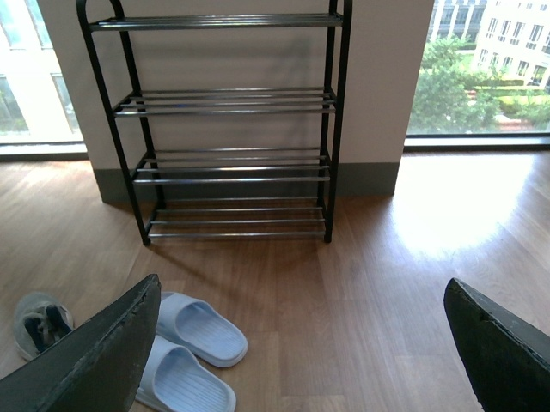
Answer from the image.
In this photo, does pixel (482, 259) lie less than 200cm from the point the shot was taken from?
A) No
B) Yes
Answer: B
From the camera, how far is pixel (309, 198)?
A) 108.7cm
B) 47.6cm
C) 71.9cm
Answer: A
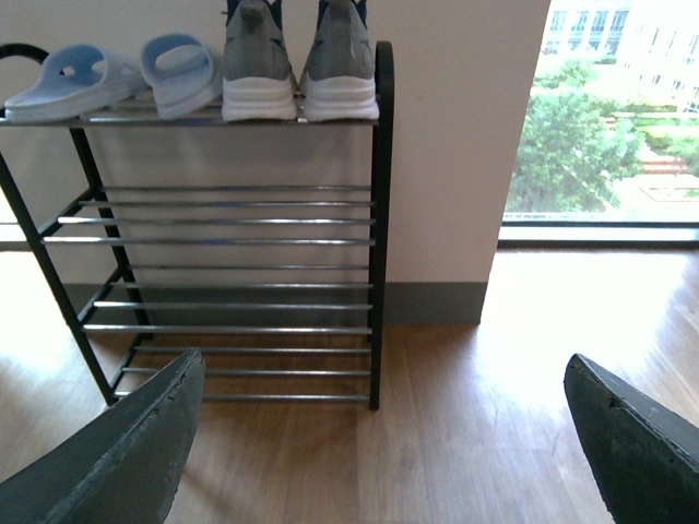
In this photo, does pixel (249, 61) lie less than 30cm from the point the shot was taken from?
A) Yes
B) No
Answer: B
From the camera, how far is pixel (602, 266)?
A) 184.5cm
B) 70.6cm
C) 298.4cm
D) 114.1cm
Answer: D
